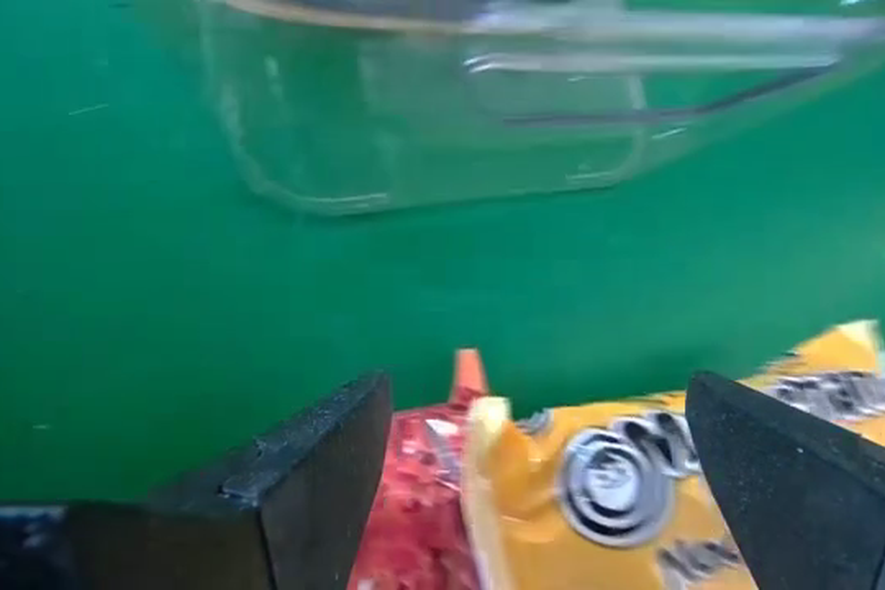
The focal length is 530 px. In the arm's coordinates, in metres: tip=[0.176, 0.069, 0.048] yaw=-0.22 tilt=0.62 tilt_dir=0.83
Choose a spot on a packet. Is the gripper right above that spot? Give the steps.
Packet: at (420, 449)
Going straight down, the gripper lands at: (475, 393)
Error right in the picture ~ -0.019 m
Error up in the picture ~ -0.013 m
Picture right, in the arm's axes = (cos(yaw), sin(yaw)) = (cos(-0.22), sin(-0.22)) = (0.976, -0.218)
Picture up, in the arm's axes = (-sin(yaw), cos(yaw)) = (0.218, 0.976)
Move = error right * picture right + error up * picture up = -0.019 * (0.976, -0.218) + (-0.013) * (0.218, 0.976) = (-0.021, -0.009) m
Target = tip + move = (0.176, 0.069) + (-0.021, -0.009) = (0.155, 0.060) m
Distance to move = sqrt((-0.021)**2 + (-0.009)**2) = 0.023 m
Lined up (within 0.02 m)? 0.023 >= 0.02, so no
